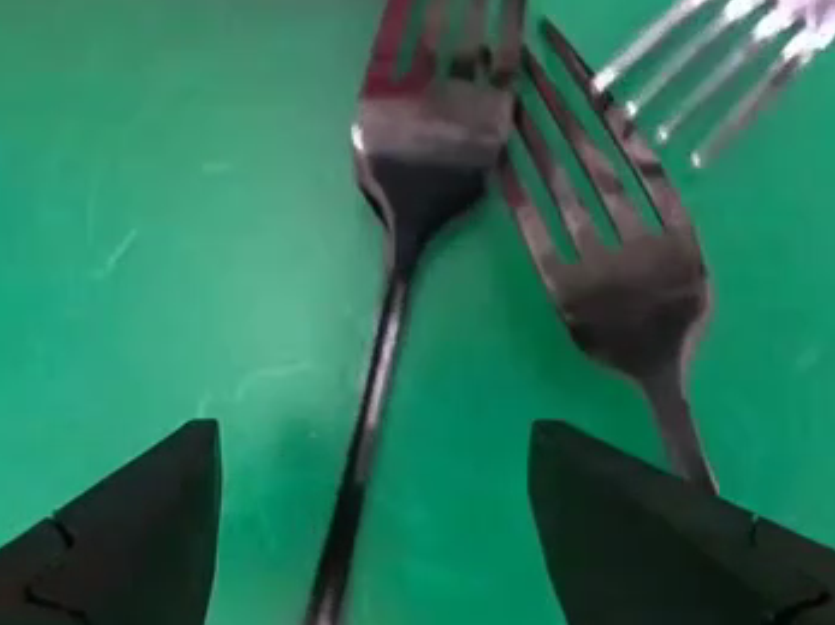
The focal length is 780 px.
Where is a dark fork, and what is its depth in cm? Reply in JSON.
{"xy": [629, 292], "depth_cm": 13.0}
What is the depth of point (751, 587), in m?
0.062
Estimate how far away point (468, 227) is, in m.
0.145
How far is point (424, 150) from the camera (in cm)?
13.8
